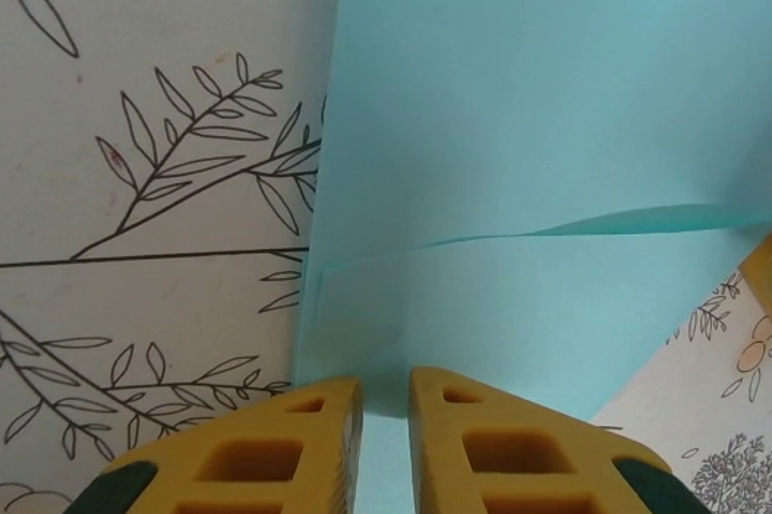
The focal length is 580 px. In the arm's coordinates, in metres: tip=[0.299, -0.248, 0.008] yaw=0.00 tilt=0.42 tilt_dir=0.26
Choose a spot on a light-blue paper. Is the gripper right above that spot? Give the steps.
Light-blue paper: pixel (589, 22)
Where the gripper would land: (379, 394)
Error right in the image: about 0.034 m
Error up in the image: about 0.057 m
Image right, in the arm's axes = (cos(yaw), sin(yaw)) = (cos(0.00), sin(0.00)) = (1.000, 0.000)
Image up, in the arm's axes = (-sin(yaw), cos(yaw)) = (0.000, 1.000)
Move = error right * image right + error up * image up = 0.034 * (1.000, 0.000) + 0.057 * (0.000, 1.000) = (0.034, 0.057) m
Target = tip + move = (0.299, -0.248) + (0.034, 0.057) = (0.333, -0.191) m
Distance to move = sqrt(0.034^2 + 0.057^2) = 0.066 m
Lined up (within 0.02 m)? 0.066 >= 0.02, so no
